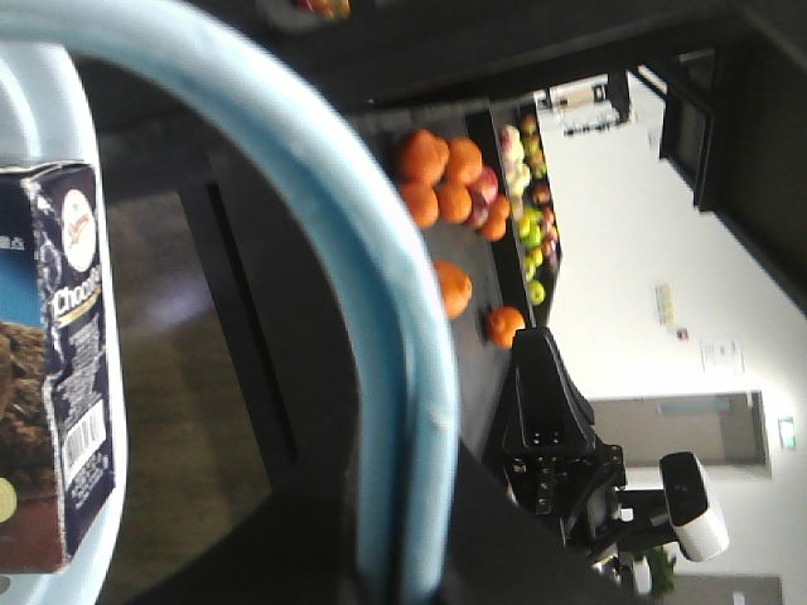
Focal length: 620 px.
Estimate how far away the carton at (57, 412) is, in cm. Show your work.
Real size ≈ 12.9 cm
Endpoints: (57, 164), (57, 569)
Size in pixels = 569 - 164 = 405 px
Distance = focal length * real size / size in pixels = 620 * 12.9 / 405 = 19.7 cm
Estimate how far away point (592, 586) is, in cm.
6.2
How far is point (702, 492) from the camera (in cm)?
36.8
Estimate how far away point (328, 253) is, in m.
0.074
